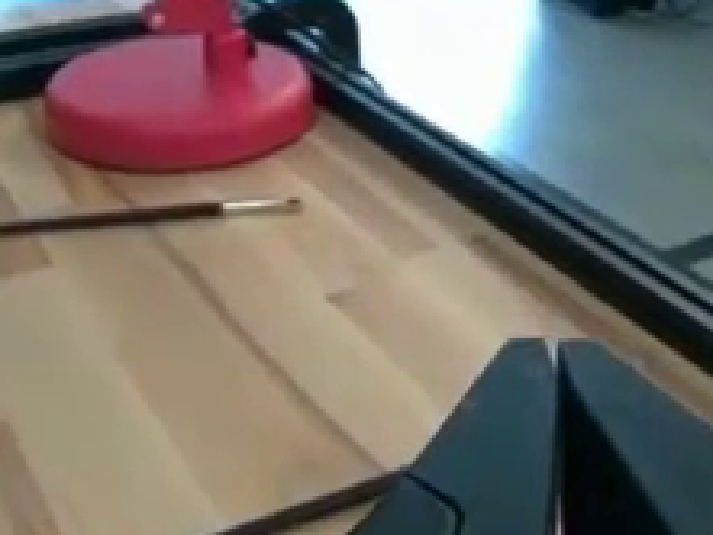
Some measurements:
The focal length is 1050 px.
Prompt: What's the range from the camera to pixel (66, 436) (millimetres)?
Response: 373 millimeters.

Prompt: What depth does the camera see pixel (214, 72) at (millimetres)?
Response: 593 millimeters.

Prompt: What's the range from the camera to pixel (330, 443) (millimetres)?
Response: 366 millimeters.

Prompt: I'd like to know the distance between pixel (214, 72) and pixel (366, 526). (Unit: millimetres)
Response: 545 millimeters.

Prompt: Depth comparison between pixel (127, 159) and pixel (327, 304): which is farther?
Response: Pixel (127, 159).

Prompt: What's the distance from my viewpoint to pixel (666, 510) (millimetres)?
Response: 69 millimeters.

